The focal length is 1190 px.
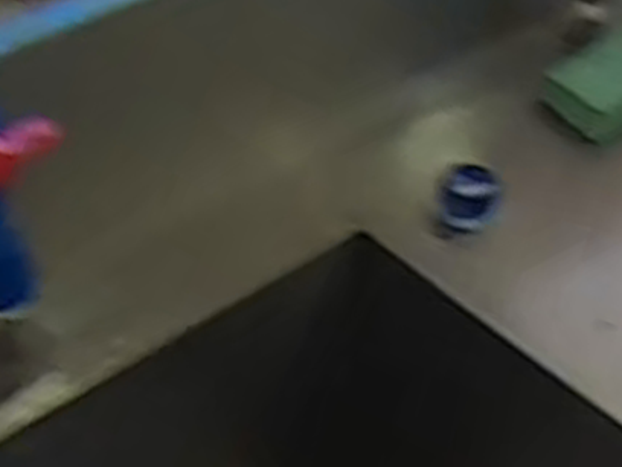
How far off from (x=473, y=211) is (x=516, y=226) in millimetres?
28

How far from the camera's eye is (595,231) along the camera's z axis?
2.370 feet

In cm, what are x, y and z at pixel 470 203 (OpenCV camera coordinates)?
(9.7, -1.8, 71.6)

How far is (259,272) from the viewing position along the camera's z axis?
74.1cm

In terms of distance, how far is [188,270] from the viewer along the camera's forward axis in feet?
2.449

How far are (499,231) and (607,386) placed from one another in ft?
0.461

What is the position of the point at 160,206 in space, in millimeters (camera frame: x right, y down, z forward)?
(-91, -17, 750)

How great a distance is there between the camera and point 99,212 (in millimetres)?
749

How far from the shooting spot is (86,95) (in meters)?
0.745

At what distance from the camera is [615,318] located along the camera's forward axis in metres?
0.670

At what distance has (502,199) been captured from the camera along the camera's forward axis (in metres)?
0.726

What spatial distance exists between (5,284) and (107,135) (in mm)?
146

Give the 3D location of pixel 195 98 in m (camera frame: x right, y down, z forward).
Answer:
(-0.071, -0.085, 0.756)

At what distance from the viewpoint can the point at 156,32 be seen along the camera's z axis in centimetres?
75.8

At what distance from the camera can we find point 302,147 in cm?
76.3
